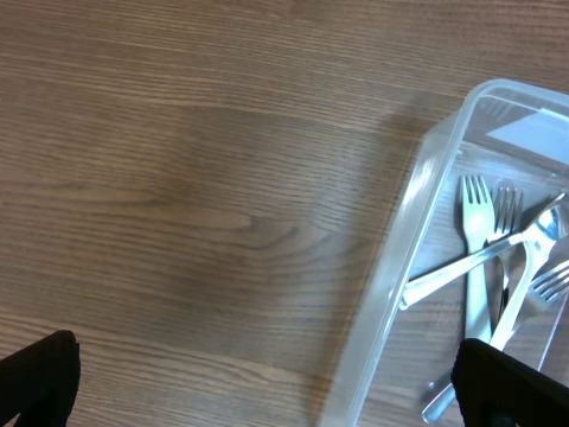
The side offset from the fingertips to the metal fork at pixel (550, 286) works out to twenty-four centimetres to the right.
